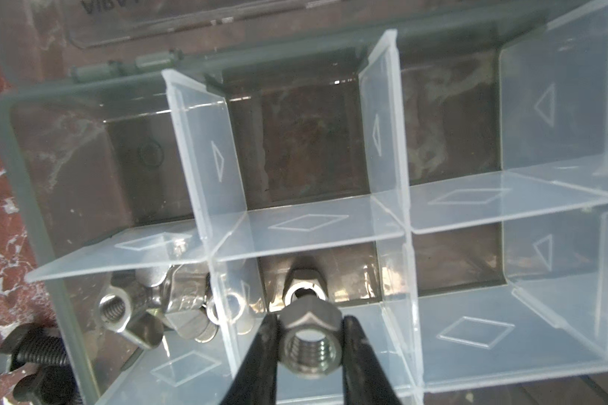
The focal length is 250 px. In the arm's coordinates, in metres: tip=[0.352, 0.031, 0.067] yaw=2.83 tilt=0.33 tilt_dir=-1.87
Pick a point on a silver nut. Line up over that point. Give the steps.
Silver nut: at (309, 349)
Going straight down, the gripper lands at: (309, 326)
Error right in the picture ≈ 0.000 m
Error up in the picture ≈ -0.002 m
Picture right, in the arm's axes = (cos(yaw), sin(yaw)) = (cos(2.83), sin(2.83)) = (-0.952, 0.307)
Picture up, in the arm's axes = (-sin(yaw), cos(yaw)) = (-0.307, -0.952)
Move = error right · picture right + error up · picture up = 0.000 · (-0.952, 0.307) + (-0.002) · (-0.307, -0.952) = (0.001, 0.002) m
Target = tip + move = (0.352, 0.031) + (0.001, 0.002) = (0.353, 0.033) m
Length of the move = √(0.001² + 0.002²) = 0.002 m
Already lined up (within 0.02 m)? 0.002 < 0.02, so yes
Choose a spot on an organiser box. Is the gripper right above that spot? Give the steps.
Organiser box: at (16, 159)
Going straight down, the gripper lands at: (309, 326)
Error right in the picture ≈ -0.117 m
Error up in the picture ≈ 0.058 m
Picture right, in the arm's axes = (cos(yaw), sin(yaw)) = (cos(2.83), sin(2.83)) = (-0.952, 0.307)
Picture up, in the arm's axes = (-sin(yaw), cos(yaw)) = (-0.307, -0.952)
Move = error right · picture right + error up · picture up = -0.117 · (-0.952, 0.307) + 0.058 · (-0.307, -0.952) = (0.094, -0.091) m
Target = tip + move = (0.352, 0.031) + (0.094, -0.091) = (0.446, -0.060) m
Length of the move = √(0.094² + (-0.091)²) = 0.131 m
Lined up (within 0.02 m)? 0.131 ≥ 0.02, so no
